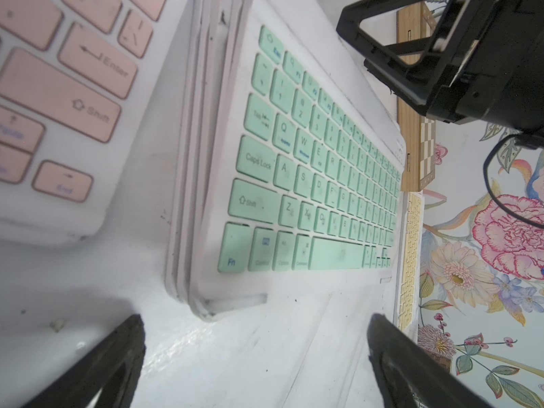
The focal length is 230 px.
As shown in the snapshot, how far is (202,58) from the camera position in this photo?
97mm

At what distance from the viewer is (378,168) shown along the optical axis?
211mm

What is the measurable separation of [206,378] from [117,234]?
0.088 m

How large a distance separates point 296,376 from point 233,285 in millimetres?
140

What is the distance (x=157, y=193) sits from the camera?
0.315ft

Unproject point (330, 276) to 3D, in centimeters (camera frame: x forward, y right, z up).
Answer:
(15.9, 3.9, -4.6)

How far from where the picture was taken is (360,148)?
0.180 meters

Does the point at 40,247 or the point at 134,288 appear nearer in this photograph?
the point at 40,247

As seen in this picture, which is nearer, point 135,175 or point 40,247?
point 40,247

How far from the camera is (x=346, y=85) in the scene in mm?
154

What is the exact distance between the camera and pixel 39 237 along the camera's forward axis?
6.6 centimetres

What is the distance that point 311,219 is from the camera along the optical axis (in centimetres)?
13.5

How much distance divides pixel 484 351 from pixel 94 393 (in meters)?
0.772

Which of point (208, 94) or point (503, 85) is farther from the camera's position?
point (503, 85)

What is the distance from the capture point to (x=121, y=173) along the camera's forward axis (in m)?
0.086

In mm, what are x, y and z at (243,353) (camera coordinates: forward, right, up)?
(142, -18, -86)

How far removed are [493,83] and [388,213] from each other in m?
0.144

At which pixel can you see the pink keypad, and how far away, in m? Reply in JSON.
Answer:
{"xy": [25, 91], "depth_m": 0.062}
